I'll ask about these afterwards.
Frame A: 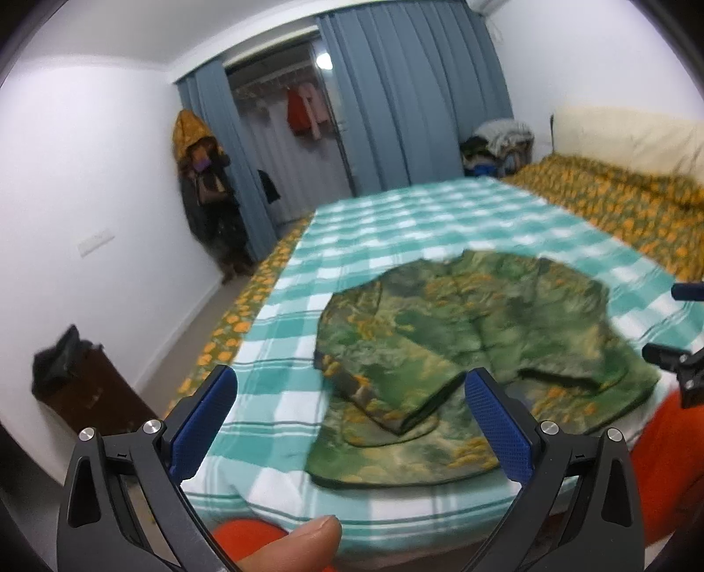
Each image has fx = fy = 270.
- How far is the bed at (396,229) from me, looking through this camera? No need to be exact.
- approx. 1121 millimetres
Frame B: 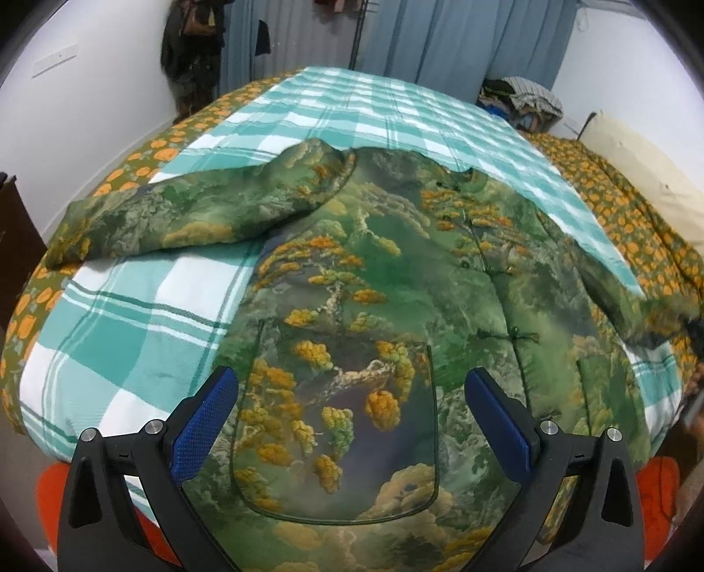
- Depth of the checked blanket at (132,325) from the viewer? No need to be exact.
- approx. 195 millimetres
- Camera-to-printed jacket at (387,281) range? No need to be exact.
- approx. 243 millimetres
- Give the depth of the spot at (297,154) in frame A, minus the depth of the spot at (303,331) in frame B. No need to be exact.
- 2868 millimetres
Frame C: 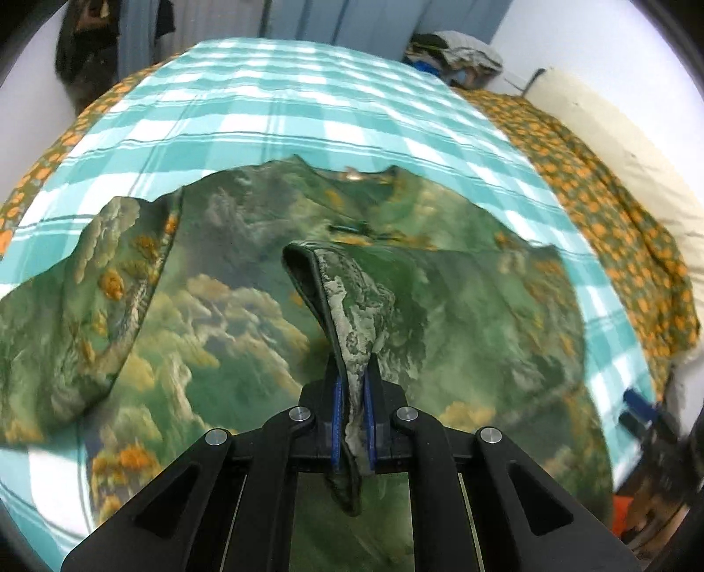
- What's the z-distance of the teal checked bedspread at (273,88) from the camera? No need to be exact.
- approx. 464 millimetres
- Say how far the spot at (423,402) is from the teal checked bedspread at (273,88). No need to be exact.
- approx. 645 millimetres
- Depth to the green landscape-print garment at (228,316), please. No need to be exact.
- approx. 170 millimetres
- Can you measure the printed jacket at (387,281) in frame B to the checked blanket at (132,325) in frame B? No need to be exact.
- approx. 248 millimetres
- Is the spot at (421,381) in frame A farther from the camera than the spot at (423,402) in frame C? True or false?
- true
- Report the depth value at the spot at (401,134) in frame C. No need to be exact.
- approx. 477 millimetres
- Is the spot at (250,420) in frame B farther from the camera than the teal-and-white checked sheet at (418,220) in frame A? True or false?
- false
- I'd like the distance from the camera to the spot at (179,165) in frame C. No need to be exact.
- approx. 278 millimetres
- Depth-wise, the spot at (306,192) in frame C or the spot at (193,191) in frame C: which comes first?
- the spot at (193,191) in frame C
